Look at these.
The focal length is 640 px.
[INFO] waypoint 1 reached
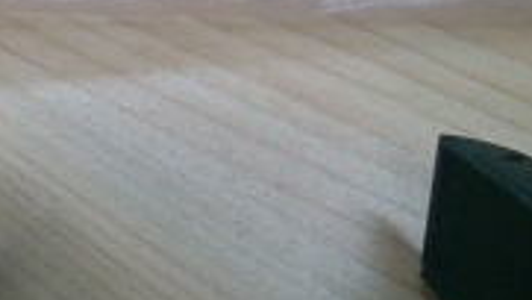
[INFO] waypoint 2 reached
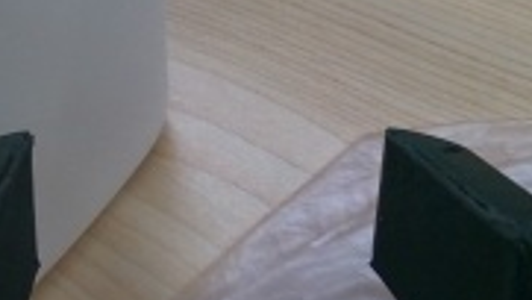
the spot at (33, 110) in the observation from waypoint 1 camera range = 11.3 centimeters
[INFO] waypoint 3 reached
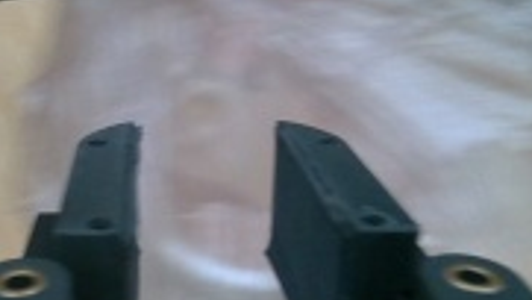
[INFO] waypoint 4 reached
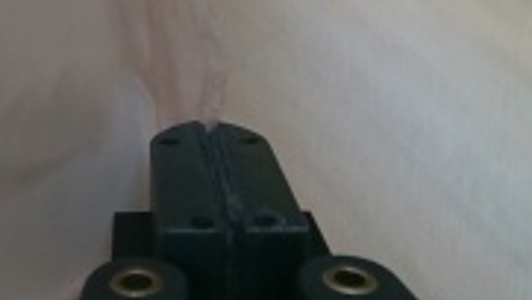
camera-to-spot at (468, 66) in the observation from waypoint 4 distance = 19.6 centimeters
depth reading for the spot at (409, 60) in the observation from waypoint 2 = 18.7 centimeters
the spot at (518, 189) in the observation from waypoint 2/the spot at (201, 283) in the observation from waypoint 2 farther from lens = the spot at (201, 283) in the observation from waypoint 2
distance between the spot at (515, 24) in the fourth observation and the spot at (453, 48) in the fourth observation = 1.9 centimeters
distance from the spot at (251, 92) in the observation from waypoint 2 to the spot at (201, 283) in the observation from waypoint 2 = 5.7 centimeters
